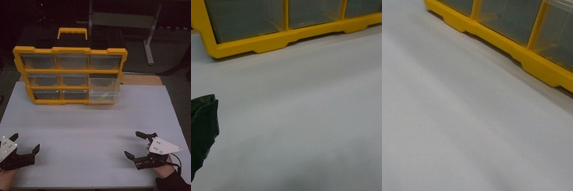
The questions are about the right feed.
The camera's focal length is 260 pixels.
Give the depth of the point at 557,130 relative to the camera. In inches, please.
10.9 in.
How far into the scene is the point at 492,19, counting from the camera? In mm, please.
413 mm.
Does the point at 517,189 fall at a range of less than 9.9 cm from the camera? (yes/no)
No.
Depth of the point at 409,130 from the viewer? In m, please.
0.232 m.
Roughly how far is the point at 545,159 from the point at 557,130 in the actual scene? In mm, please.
48 mm.
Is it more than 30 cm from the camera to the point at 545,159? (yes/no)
No.
